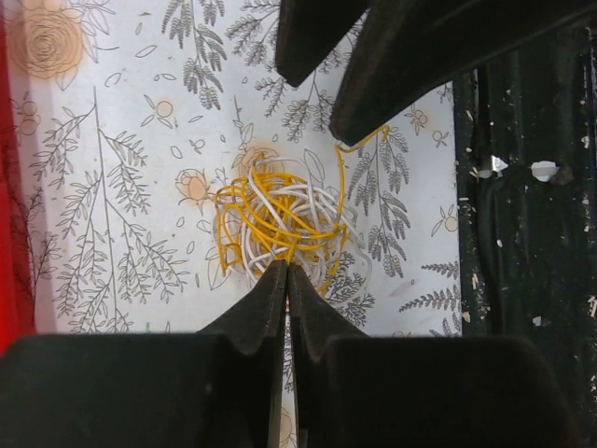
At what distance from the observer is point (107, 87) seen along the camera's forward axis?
20.6 cm

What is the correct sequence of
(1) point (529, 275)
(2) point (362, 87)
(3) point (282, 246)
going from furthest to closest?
(1) point (529, 275)
(3) point (282, 246)
(2) point (362, 87)

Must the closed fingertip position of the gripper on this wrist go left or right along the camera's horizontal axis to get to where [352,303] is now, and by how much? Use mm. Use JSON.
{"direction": "right", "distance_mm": 36}

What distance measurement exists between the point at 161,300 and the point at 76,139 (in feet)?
0.339

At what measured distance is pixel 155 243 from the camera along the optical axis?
0.678 ft

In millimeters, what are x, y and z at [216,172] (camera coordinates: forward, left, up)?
(208, 42, 31)

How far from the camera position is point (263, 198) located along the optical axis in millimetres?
198

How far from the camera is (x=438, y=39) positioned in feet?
0.282

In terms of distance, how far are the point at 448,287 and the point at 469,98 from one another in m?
0.114

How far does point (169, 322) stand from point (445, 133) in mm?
193

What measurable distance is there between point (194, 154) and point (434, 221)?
5.65 inches

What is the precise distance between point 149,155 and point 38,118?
66 mm

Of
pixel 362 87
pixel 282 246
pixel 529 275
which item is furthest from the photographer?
pixel 529 275

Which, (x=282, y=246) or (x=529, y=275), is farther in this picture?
(x=529, y=275)

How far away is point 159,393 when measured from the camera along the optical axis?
3.1cm

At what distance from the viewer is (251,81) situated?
0.687 ft

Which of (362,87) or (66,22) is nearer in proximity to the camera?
(362,87)

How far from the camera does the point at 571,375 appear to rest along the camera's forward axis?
21.7cm

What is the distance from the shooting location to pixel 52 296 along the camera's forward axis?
0.670 ft

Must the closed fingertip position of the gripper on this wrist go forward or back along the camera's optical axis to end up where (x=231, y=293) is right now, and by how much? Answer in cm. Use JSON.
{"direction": "forward", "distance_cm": 5.9}

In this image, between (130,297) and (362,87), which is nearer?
(362,87)

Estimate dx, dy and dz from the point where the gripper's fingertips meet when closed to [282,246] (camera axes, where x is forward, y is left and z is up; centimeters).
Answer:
(4.8, 0.3, 0.8)

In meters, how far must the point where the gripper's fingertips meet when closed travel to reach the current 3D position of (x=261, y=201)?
0.065

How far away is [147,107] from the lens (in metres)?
0.207

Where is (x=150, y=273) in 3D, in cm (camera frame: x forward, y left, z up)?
(20.6, 8.0, -2.6)

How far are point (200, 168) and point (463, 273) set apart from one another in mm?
168

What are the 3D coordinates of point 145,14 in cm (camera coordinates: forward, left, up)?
(20.8, 8.4, 12.2)
